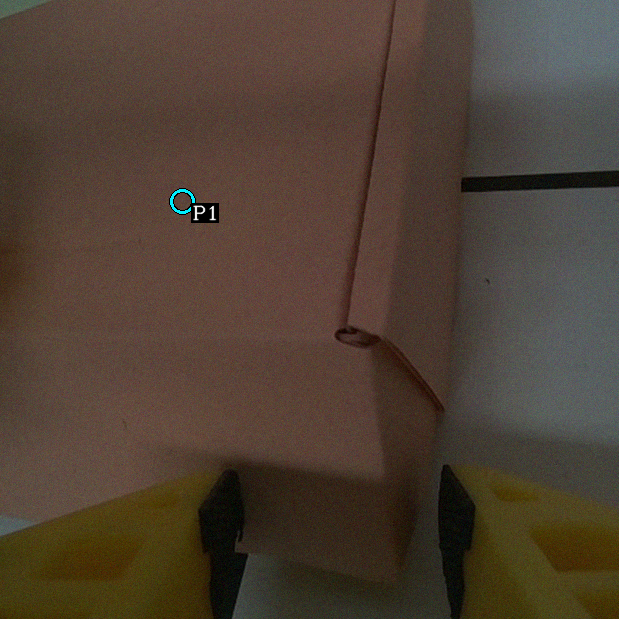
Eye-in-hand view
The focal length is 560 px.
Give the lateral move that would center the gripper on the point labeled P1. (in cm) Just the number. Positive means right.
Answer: -2.9
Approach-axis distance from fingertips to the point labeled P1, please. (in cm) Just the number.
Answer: 3.3
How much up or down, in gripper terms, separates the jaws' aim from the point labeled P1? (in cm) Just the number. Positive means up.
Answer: 4.0
